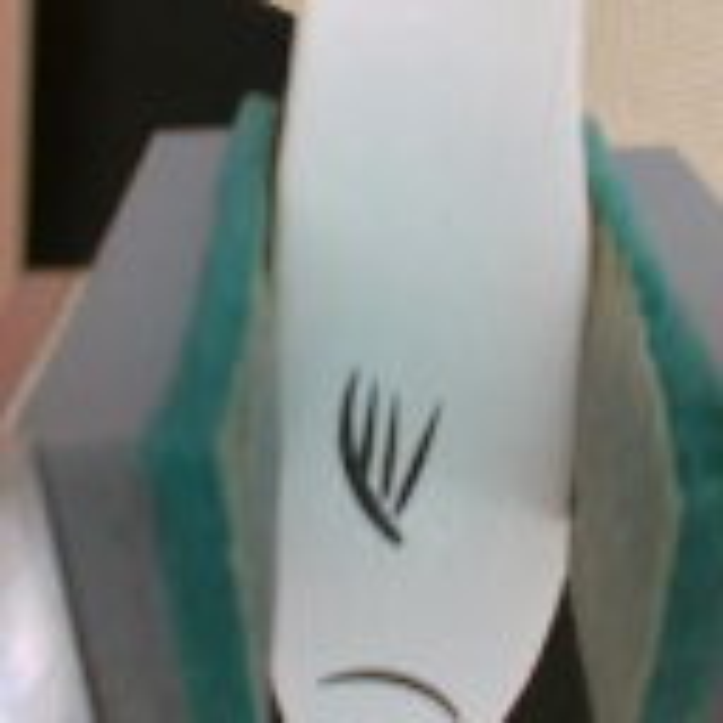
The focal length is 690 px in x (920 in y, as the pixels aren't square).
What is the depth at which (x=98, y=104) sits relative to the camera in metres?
0.188

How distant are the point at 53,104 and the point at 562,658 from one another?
0.209 meters

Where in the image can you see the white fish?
(426, 369)

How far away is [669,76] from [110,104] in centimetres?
15.4

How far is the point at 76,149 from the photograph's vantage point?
0.624ft

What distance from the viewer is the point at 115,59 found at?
7.28 inches

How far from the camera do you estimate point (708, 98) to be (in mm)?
195

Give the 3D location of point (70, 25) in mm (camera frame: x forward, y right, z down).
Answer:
(181, -75, -67)

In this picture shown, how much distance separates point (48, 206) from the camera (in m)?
0.192

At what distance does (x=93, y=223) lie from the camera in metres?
0.196

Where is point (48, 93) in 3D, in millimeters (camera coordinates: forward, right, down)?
(184, -83, -55)

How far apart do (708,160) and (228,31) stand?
0.137 metres

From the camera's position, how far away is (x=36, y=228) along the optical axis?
19.4 centimetres

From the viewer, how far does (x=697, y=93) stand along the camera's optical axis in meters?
0.195

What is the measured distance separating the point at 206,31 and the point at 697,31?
133 millimetres
